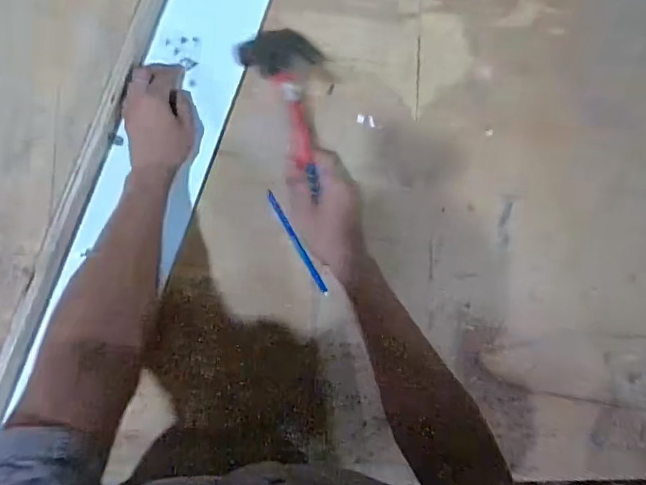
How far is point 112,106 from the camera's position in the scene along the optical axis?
0.57 meters

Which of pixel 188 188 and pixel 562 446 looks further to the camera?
pixel 562 446

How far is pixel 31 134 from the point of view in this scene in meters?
0.60

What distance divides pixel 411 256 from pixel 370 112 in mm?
216

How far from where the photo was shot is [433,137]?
2.362 feet

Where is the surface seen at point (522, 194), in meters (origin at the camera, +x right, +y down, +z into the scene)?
(0.295, -0.072, 0.740)

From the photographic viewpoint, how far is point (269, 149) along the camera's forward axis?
66.2cm

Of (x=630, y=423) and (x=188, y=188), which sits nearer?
(x=188, y=188)

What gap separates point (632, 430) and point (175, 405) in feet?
2.21

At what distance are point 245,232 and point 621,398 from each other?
0.62m

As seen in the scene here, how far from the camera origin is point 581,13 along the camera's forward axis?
107.2cm

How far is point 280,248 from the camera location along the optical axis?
66.9 cm

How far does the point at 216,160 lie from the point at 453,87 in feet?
1.18

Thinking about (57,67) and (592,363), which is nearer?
(57,67)

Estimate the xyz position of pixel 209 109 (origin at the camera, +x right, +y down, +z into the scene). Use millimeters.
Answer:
(-150, -175, 633)

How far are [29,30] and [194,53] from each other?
0.22m

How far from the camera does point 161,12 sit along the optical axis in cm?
62.2

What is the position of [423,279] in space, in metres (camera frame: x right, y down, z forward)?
(0.143, 0.054, 0.713)

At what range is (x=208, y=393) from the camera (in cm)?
64.4

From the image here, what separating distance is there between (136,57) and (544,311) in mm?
682

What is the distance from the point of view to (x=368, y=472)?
26.08 inches
